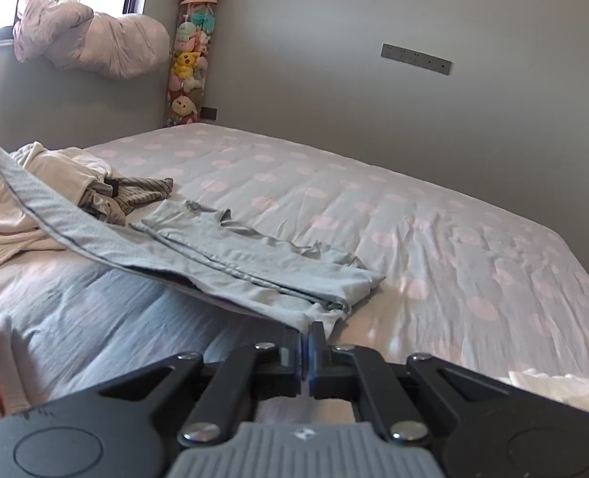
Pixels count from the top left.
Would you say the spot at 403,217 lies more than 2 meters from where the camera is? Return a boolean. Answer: false
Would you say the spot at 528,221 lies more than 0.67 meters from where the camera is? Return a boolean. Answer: true
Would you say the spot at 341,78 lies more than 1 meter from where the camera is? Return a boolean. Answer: true
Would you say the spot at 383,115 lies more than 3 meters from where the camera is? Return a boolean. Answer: false
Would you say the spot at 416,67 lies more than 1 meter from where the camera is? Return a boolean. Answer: true
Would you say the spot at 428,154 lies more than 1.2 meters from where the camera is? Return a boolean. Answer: true
